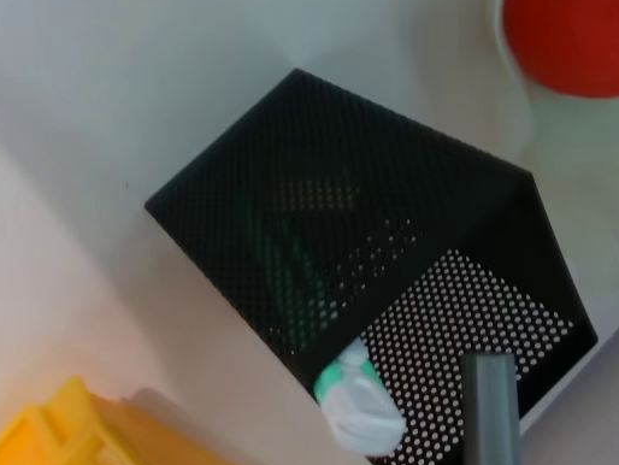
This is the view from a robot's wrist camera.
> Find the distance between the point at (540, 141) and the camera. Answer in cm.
The depth is 31.9cm.
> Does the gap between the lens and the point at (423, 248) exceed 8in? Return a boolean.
False
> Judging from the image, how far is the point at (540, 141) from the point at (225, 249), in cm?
approx 18.0cm
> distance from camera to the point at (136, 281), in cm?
It's about 24.8cm away.
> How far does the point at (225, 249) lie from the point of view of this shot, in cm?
It's roughly 19.4cm from the lens.
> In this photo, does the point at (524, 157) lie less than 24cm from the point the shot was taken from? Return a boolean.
False
